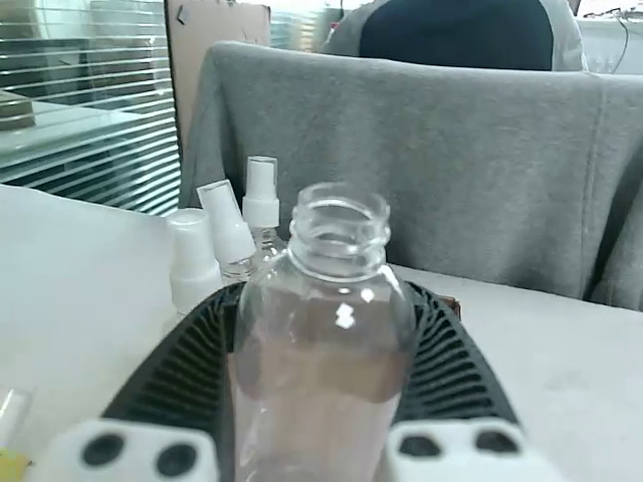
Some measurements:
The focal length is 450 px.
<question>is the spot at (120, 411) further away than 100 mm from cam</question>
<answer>Nope</answer>
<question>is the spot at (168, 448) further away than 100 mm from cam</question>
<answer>Nope</answer>
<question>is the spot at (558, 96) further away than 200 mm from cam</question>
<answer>Yep</answer>
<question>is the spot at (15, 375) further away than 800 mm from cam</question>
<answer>Nope</answer>
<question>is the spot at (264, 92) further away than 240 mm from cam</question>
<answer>Yep</answer>
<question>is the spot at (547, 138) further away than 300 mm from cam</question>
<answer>Yep</answer>
